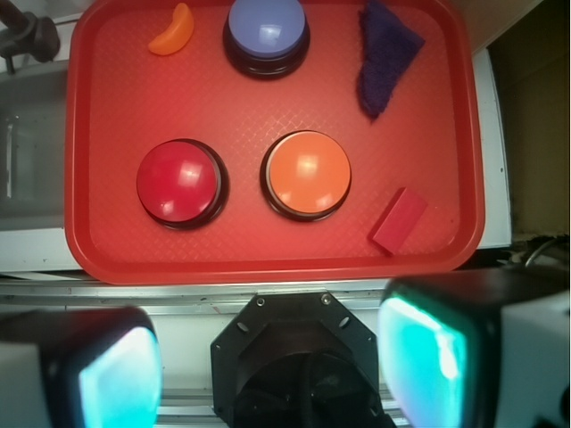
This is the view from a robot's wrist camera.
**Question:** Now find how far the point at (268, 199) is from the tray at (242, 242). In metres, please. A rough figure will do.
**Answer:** about 0.05 m

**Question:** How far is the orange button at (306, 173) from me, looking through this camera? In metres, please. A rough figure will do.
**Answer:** about 0.26 m

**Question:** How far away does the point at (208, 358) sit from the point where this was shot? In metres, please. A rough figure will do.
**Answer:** about 0.29 m

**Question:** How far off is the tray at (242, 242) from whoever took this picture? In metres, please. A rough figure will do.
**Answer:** about 0.29 m

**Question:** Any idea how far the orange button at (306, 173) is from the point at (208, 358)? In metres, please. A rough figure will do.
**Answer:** about 0.20 m

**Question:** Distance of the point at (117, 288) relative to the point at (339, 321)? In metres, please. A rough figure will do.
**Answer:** about 0.22 m

